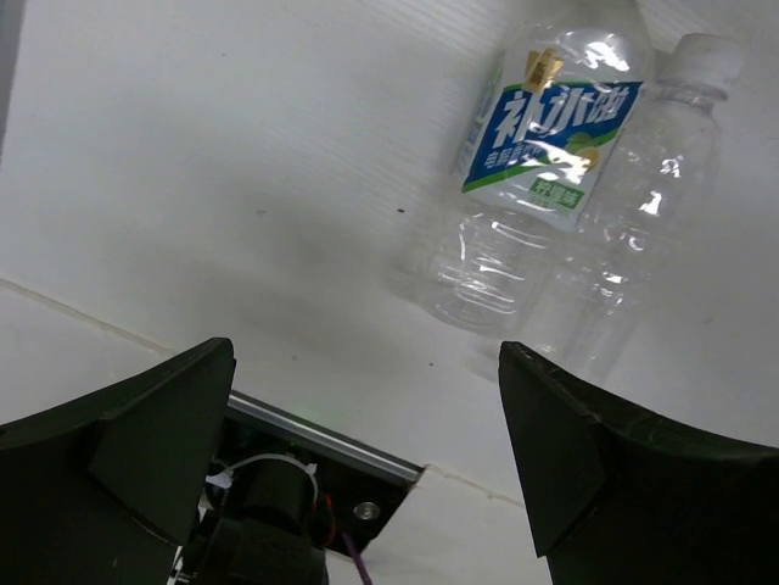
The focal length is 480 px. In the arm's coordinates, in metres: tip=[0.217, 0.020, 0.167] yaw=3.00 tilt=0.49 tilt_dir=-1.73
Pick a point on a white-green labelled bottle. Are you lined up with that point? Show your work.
White-green labelled bottle: pixel (536, 159)
Spot straight below the gripper: (371, 225)
Error right in the picture ≈ 0.076 m
Error up in the picture ≈ 0.048 m
Picture right, in the arm's axes = (cos(yaw), sin(yaw)) = (cos(3.00), sin(3.00)) = (-0.990, 0.141)
Picture up, in the arm's axes = (-sin(yaw), cos(yaw)) = (-0.141, -0.990)
Move = error right × picture right + error up × picture up = 0.076 × (-0.990, 0.141) + 0.048 × (-0.141, -0.990) = (-0.082, -0.037) m
Goal = tip + move = (0.217, 0.020) + (-0.082, -0.037) = (0.135, -0.017) m
Distance to move = √((-0.082)² + (-0.037)²) = 0.090 m
Lined up (within 0.02 m)? 0.090 ≥ 0.02, so no
